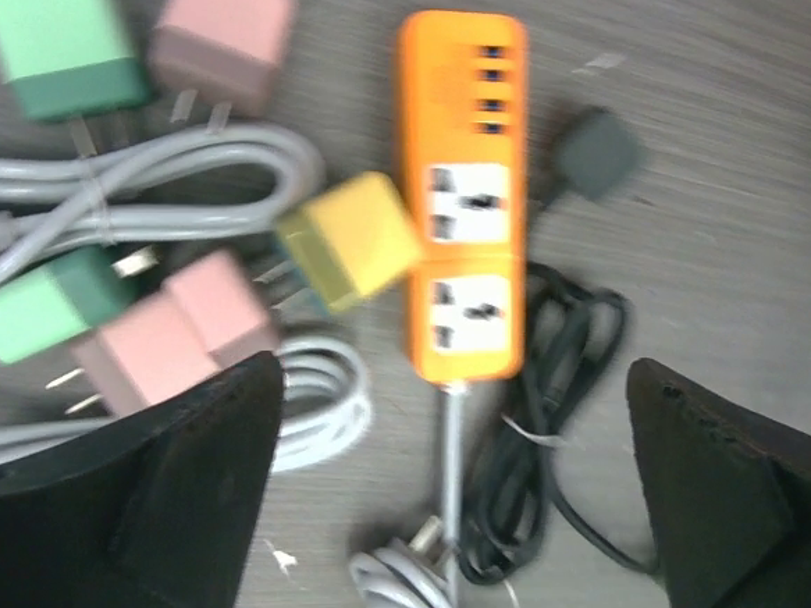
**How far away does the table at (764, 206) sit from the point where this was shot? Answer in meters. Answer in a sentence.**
The table sits about 0.344 metres away.

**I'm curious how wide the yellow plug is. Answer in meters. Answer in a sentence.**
I'd estimate 0.047 metres.

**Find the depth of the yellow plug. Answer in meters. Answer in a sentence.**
It's 0.232 metres away.

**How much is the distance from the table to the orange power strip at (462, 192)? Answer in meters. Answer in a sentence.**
They're about 0.195 metres apart.

